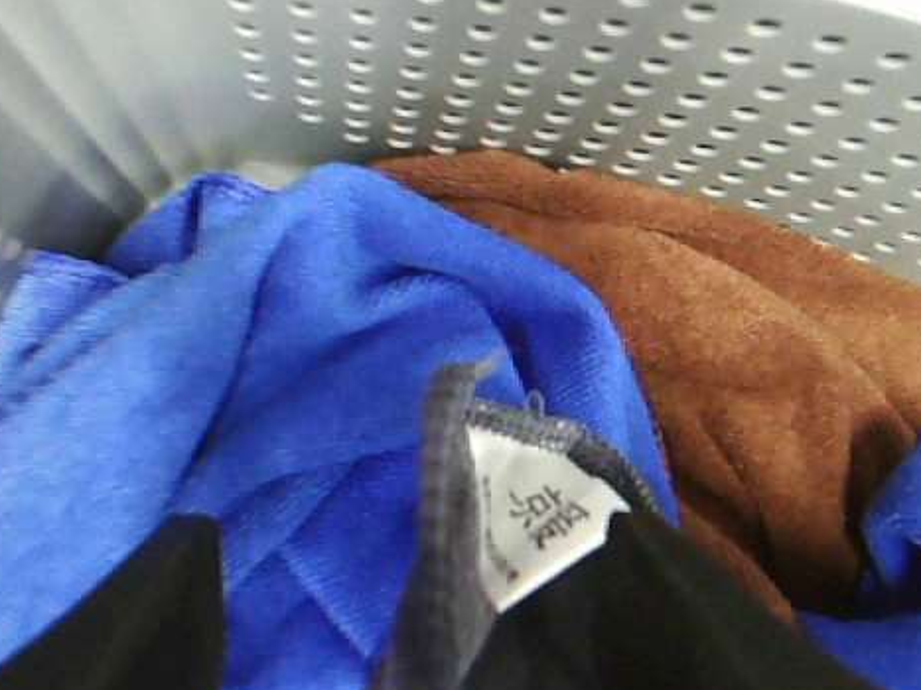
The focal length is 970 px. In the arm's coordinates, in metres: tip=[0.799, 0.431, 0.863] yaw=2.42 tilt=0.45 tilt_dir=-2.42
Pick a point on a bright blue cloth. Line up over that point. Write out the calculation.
Bright blue cloth: at (233, 391)
Spot straight below the gripper: (399, 566)
Offset right in the picture: about -0.027 m
Offset up in the picture: about 0.024 m
Picture right, in the arm's axes = (cos(yaw), sin(yaw)) = (cos(2.42), sin(2.42)) = (-0.751, 0.661)
Picture up, in the arm's axes = (-sin(yaw), cos(yaw)) = (-0.661, -0.751)
Move = offset right * picture right + offset up * picture up = -0.027 * (-0.751, 0.661) + 0.024 * (-0.661, -0.751) = (0.004, -0.036) m
Goal = tip + move = (0.799, 0.431) + (0.004, -0.036) = (0.803, 0.395) m
Length of the move = sqrt(0.004^2 + (-0.036)^2) = 0.036 m
Lined up before the move (within 0.02 m)? 0.036 >= 0.02, so no
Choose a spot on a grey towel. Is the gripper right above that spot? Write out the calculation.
Grey towel: at (411, 649)
Spot straight below the gripper: (399, 566)
Offset right in the picture: about 0.001 m
Offset up in the picture: about -0.011 m
Picture right, in the arm's axes = (cos(yaw), sin(yaw)) = (cos(2.42), sin(2.42)) = (-0.751, 0.661)
Picture up, in the arm's axes = (-sin(yaw), cos(yaw)) = (-0.661, -0.751)
Move = offset right * picture right + offset up * picture up = 0.001 * (-0.751, 0.661) + (-0.011) * (-0.661, -0.751) = (0.007, 0.009) m
Goal = tip + move = (0.799, 0.431) + (0.007, 0.009) = (0.806, 0.440) m
Length of the move = sqrt(0.007^2 + 0.009^2) = 0.011 m
Lined up (within 0.02 m)? 0.011 < 0.02, so yes
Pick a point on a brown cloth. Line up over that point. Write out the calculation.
Brown cloth: at (726, 334)
Spot straight below the gripper: (399, 566)
Offset right in the picture: about 0.079 m
Offset up in the picture: about 0.040 m
Picture right, in the arm's axes = (cos(yaw), sin(yaw)) = (cos(2.42), sin(2.42)) = (-0.751, 0.661)
Picture up, in the arm's axes = (-sin(yaw), cos(yaw)) = (-0.661, -0.751)
Move = offset right * picture right + offset up * picture up = 0.079 * (-0.751, 0.661) + 0.040 * (-0.661, -0.751) = (-0.086, 0.022) m
Goal = tip + move = (0.799, 0.431) + (-0.086, 0.022) = (0.713, 0.453) m
Length of the move = sqrt((-0.086)^2 + 0.022^2) = 0.089 m
Lined up before the move (within 0.02 m)? 0.089 >= 0.02, so no
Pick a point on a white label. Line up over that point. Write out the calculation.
White label: at (537, 517)
Spot straight below the gripper: (399, 566)
Offset right in the picture: about 0.023 m
Offset up in the picture: about 0.006 m
Picture right, in the arm's axes = (cos(yaw), sin(yaw)) = (cos(2.42), sin(2.42)) = (-0.751, 0.661)
Picture up, in the arm's axes = (-sin(yaw), cos(yaw)) = (-0.661, -0.751)
Move = offset right * picture right + offset up * picture up = 0.023 * (-0.751, 0.661) + 0.006 * (-0.661, -0.751) = (-0.021, 0.011) m
Goal = tip + move = (0.799, 0.431) + (-0.021, 0.011) = (0.778, 0.442) m
Length of the move = sqrt((-0.021)^2 + 0.011^2) = 0.024 m
Lined up before the move (within 0.02 m)? 0.024 >= 0.02, so no
